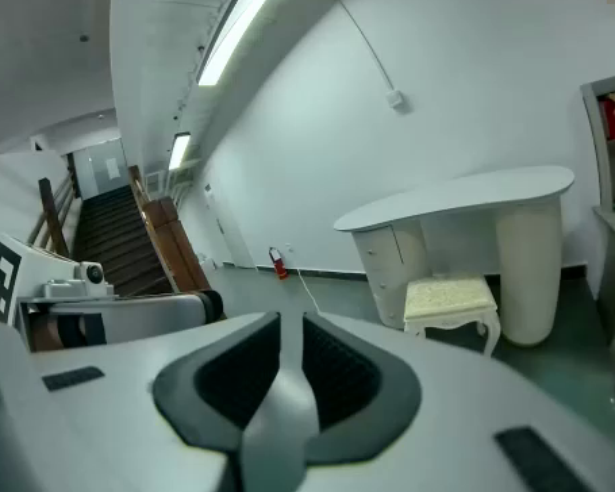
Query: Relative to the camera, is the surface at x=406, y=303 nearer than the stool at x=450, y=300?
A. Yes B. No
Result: B
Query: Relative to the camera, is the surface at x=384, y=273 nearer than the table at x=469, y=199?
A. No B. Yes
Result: A
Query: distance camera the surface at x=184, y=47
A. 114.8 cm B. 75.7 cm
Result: A
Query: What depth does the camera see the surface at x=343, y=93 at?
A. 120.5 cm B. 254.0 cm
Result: A
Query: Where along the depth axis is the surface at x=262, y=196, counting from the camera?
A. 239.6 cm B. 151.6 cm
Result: A
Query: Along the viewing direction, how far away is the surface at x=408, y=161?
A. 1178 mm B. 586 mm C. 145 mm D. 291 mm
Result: A
